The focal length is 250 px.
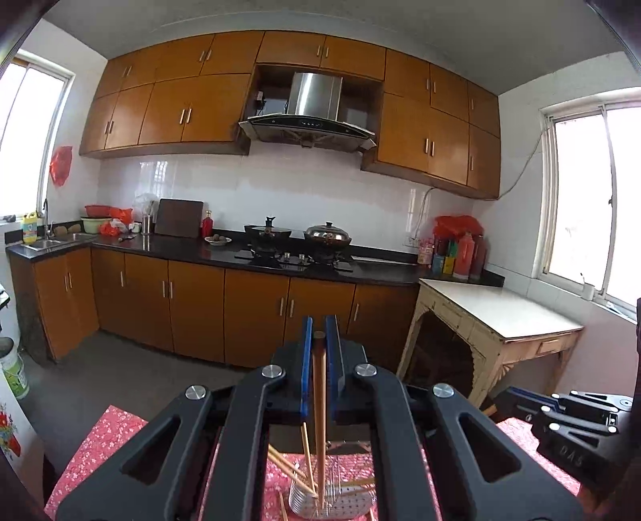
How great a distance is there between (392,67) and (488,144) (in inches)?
38.27

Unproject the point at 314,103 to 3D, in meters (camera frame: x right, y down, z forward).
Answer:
(-0.035, -1.048, 1.410)

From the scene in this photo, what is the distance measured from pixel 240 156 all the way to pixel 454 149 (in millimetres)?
1616

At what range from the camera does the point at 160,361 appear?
1.326 metres

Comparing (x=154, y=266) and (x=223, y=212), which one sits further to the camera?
(x=223, y=212)

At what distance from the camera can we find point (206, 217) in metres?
1.737

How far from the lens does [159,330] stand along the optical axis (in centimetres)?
137.2

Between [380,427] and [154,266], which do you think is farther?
[154,266]

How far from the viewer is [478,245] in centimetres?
166.2

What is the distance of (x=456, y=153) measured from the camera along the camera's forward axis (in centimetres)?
149.1

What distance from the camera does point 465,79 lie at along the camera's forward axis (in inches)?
53.60

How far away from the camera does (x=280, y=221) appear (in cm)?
185.9

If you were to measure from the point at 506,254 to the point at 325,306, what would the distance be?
4.689 feet

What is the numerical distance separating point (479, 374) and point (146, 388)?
1.684 m

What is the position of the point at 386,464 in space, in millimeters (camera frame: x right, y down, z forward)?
(15, 47, 41)

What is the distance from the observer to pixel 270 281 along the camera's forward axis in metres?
1.364

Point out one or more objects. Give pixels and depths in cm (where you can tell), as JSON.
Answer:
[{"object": "lidded wok", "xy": [327, 235], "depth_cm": 154.1}, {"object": "wire chopstick holder", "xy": [331, 501]}, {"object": "kitchen worktop", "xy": [192, 251], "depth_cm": 142.1}, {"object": "brown chopstick", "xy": [319, 397]}]

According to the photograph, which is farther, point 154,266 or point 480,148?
point 480,148
